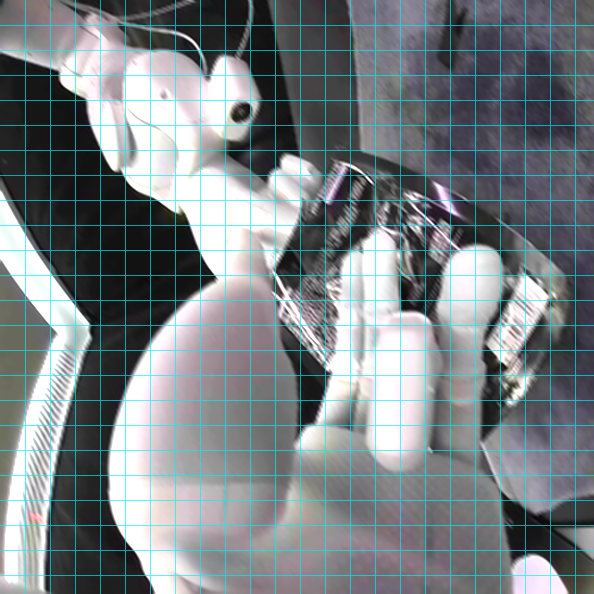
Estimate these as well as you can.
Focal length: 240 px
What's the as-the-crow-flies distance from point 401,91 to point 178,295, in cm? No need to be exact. Approximately 122 centimeters.
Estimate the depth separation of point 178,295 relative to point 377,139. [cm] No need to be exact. Approximately 93 centimeters.
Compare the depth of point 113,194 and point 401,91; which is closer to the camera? Point 401,91.
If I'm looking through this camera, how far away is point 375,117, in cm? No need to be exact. Approximately 19 centimeters.
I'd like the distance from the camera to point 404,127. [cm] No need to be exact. Approximately 16 centimeters.
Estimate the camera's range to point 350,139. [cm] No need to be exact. Approximately 27 centimeters.
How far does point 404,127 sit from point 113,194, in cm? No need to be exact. Approximately 123 centimeters.
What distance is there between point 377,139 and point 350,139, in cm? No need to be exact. Approximately 8 centimeters.
